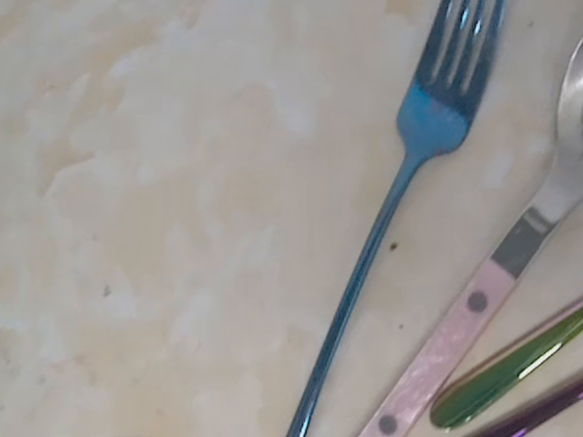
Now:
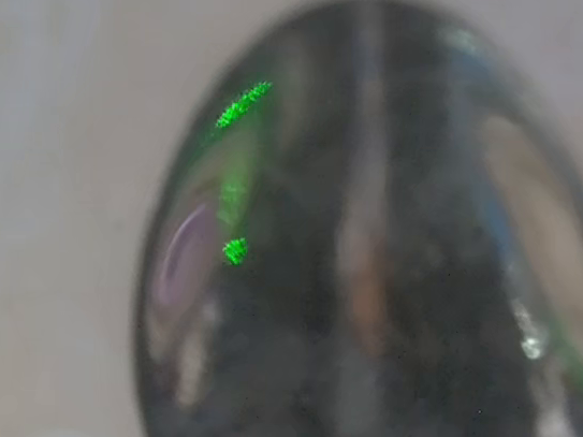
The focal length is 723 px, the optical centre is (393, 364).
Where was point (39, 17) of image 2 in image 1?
out of view
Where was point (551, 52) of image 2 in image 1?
out of view
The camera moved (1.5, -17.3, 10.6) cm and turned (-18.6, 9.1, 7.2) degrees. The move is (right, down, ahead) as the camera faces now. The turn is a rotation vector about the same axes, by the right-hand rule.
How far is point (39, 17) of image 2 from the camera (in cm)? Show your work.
Same point in image 1: out of view, so can't triangulate
Depth by eye ≈ 6.8 cm
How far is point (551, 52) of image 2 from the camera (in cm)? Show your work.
Same point in image 1: out of view, so can't triangulate
Depth by eye ≈ 6.6 cm
